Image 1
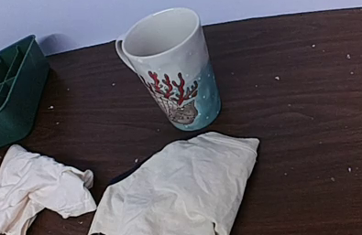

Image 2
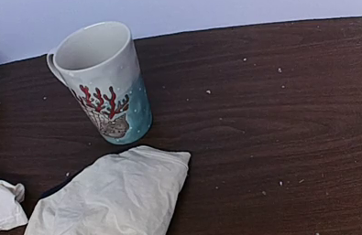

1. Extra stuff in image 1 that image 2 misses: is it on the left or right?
left
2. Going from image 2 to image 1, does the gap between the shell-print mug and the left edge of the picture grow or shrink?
grow
